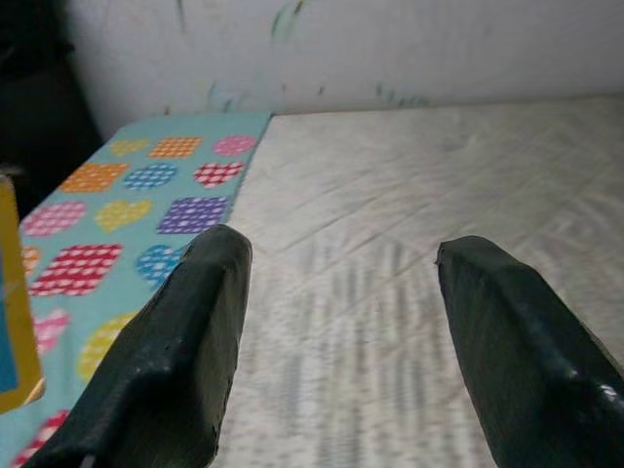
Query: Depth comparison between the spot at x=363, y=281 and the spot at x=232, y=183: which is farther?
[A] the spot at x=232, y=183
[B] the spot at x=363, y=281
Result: [A] the spot at x=232, y=183
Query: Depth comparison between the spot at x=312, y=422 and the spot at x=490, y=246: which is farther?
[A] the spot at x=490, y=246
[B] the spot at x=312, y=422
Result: [B] the spot at x=312, y=422
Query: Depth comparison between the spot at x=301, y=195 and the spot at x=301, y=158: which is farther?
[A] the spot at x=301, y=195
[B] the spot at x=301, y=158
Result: [B] the spot at x=301, y=158
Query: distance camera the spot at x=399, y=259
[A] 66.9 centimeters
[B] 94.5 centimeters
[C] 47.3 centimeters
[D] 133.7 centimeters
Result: [A] 66.9 centimeters
